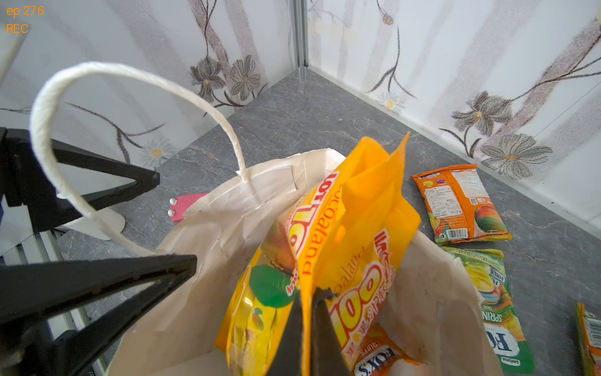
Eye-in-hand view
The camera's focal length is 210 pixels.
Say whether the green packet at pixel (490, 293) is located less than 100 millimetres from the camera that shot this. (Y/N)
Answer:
N
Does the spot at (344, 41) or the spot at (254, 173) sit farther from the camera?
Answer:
The spot at (344, 41), I'd say.
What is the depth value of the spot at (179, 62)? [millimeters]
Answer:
Its depth is about 450 millimetres.
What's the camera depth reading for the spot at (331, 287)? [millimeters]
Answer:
It's roughly 96 millimetres from the lens.
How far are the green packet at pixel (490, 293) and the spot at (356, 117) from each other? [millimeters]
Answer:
That's roughly 416 millimetres.
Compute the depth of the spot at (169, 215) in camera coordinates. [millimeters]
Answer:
Depth: 433 millimetres.
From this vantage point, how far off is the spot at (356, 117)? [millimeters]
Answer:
It's about 550 millimetres away.
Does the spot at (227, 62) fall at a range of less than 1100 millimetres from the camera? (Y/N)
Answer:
Y
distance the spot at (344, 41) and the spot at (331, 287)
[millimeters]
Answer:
They're about 612 millimetres apart.
